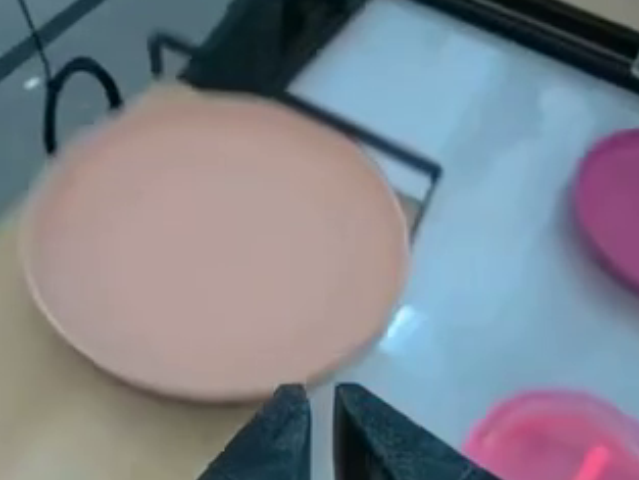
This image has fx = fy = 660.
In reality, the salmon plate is 22.1 centimeters wide.
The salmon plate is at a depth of 37.8 centimeters.
